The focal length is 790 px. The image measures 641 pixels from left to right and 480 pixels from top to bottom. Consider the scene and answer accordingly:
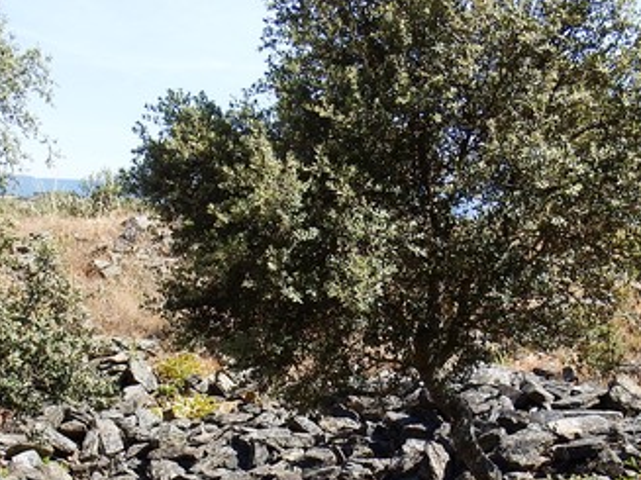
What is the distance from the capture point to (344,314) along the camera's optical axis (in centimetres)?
910

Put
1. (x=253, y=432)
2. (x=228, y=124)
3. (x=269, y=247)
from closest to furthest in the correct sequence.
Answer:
(x=269, y=247) < (x=228, y=124) < (x=253, y=432)

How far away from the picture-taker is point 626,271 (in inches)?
404

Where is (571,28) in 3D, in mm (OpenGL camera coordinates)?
(2789, 2332, -10160)

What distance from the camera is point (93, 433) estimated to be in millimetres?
17418

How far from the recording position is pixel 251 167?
8831 mm

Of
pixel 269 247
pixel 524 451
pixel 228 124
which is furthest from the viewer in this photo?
pixel 524 451

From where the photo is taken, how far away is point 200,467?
16.2 m

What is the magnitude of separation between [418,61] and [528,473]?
792 centimetres

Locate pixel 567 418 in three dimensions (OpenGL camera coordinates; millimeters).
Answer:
(4569, -3398, -15269)

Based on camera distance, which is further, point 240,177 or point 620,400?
point 620,400

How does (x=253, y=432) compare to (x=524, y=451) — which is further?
(x=253, y=432)

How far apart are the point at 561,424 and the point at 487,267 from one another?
6729 mm

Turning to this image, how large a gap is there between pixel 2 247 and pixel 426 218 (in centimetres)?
637

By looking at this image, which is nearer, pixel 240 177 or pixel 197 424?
pixel 240 177

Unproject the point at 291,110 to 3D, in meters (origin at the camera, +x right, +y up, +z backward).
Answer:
(-0.39, 1.46, -9.64)

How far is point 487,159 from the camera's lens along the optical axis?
923cm

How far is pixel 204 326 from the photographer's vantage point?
10069 millimetres

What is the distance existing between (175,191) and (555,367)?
12.5 m

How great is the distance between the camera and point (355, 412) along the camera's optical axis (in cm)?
1832

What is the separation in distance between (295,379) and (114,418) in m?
9.16

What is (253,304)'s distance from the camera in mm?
9402

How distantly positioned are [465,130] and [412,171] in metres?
0.73
